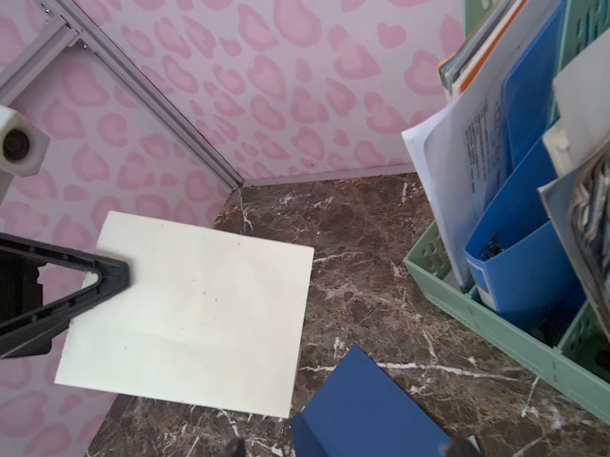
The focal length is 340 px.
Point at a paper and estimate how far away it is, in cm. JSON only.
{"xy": [196, 338], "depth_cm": 19.9}
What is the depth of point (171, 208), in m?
0.758
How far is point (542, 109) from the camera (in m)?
0.258
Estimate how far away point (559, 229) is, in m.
0.182
